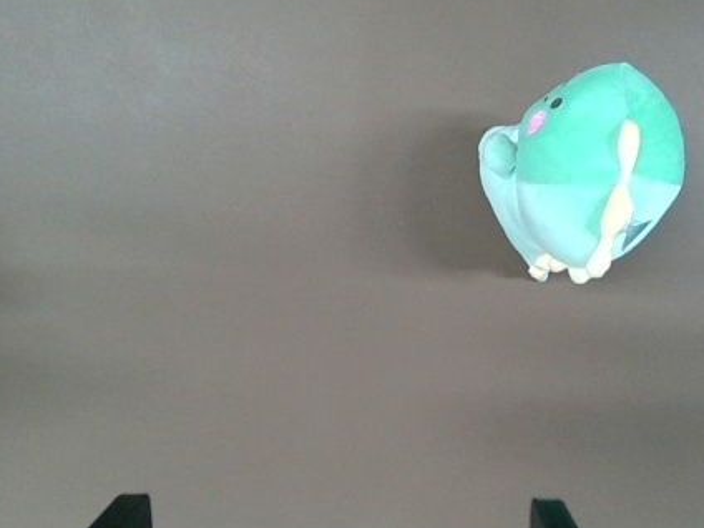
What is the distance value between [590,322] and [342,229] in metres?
0.234

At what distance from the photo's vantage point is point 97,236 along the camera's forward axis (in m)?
0.580

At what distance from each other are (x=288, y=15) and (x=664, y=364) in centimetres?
44.7

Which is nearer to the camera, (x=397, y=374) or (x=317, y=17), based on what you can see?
(x=317, y=17)

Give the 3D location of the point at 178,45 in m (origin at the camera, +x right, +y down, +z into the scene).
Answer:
(-0.145, -0.183, 0.551)

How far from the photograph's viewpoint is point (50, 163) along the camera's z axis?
1.880 feet

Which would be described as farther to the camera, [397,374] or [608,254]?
[397,374]

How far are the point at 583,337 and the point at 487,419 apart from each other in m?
0.114

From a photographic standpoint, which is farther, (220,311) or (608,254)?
(220,311)

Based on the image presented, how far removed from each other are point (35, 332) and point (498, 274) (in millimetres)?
421

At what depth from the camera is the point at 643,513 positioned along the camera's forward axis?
57.9 cm

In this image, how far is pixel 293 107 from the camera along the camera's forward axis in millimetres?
551

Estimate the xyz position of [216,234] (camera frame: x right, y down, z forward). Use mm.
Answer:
(-118, -25, 572)

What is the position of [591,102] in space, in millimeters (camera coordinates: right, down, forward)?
(143, -96, 377)

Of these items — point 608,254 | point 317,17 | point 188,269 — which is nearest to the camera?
point 608,254

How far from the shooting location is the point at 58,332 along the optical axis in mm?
595

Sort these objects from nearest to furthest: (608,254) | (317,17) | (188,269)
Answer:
1. (608,254)
2. (317,17)
3. (188,269)

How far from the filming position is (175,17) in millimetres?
548

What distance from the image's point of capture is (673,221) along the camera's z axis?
54.1 cm

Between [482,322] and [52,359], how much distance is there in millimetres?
393

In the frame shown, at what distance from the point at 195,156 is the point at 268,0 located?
5.66 inches

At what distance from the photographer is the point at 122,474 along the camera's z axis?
611 millimetres

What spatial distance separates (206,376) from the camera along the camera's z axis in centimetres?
59.1
